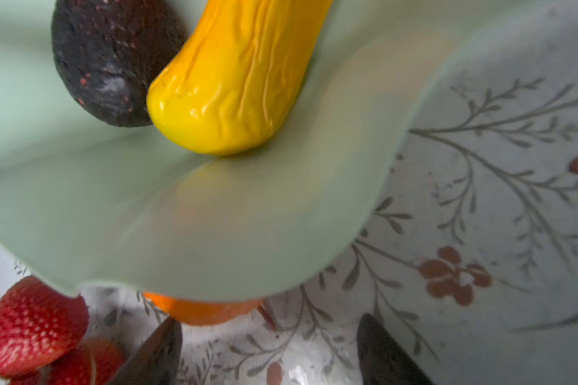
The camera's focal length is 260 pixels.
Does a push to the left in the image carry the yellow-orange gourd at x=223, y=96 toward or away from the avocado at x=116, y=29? Toward.
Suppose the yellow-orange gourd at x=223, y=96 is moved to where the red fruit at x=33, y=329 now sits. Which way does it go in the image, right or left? Left.
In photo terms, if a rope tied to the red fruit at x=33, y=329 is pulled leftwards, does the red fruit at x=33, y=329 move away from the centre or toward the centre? Away from the centre.
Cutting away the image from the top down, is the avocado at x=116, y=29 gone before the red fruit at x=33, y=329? Yes.
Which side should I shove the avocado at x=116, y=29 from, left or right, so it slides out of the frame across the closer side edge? Right.
